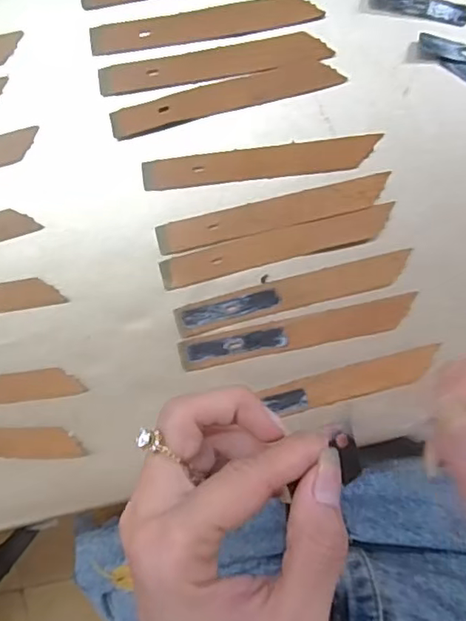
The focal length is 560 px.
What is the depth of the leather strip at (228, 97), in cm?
30.4
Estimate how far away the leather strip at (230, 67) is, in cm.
30.6
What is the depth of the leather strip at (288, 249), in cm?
30.1
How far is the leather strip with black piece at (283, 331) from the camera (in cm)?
30.0
